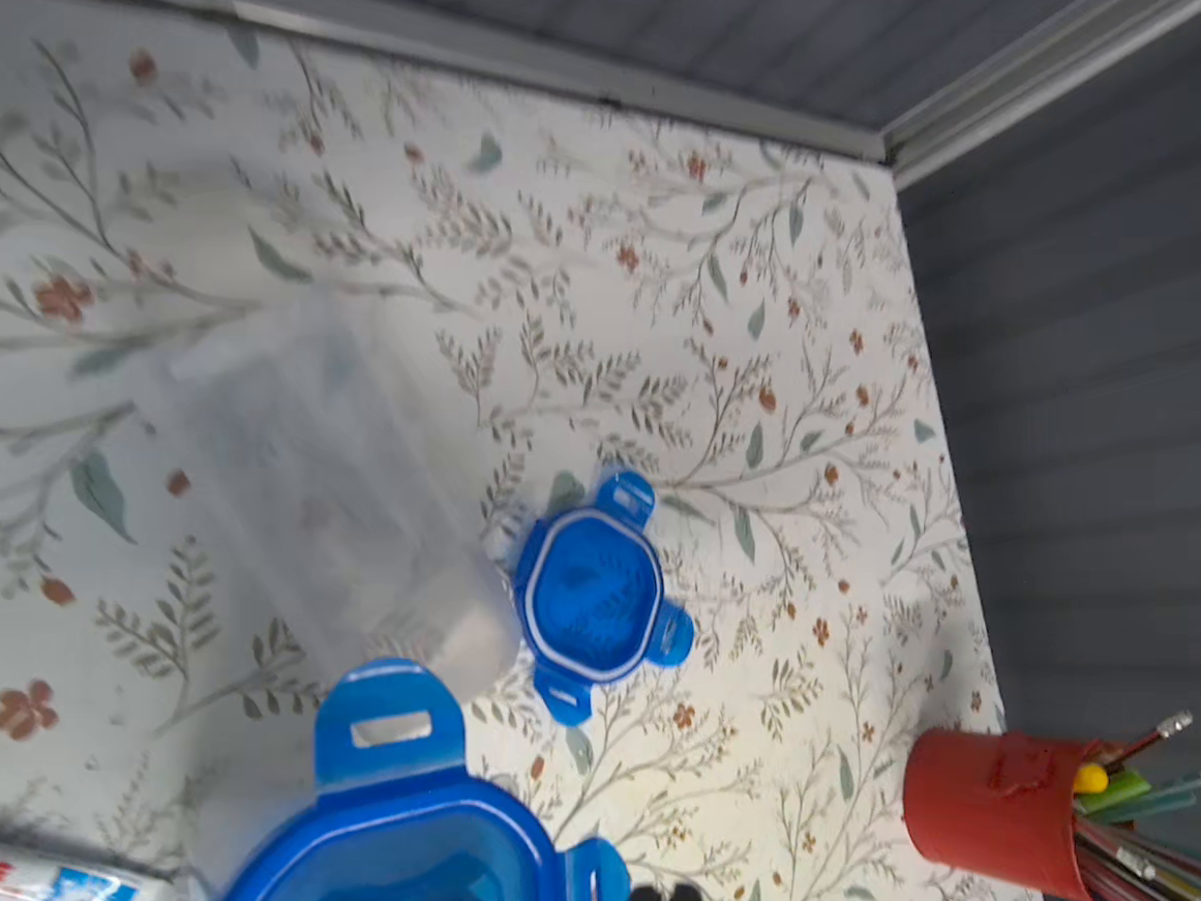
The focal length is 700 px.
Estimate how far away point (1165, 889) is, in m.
0.39
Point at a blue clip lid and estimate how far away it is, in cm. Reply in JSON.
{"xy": [600, 622], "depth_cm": 36.4}
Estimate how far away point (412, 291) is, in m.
0.32
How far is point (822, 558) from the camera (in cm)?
47.8
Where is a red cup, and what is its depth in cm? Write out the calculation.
Location: (986, 794)
Endpoints: (904, 816), (1072, 821)
Span in pixels = √((1072 − 904)² + (821 − 816)²) = 168 px
Actual span ≈ 10.9 cm
Distance = focal length × actual span ÷ span in pixels = 700 × 10.9 ÷ 168 = 45.4 cm
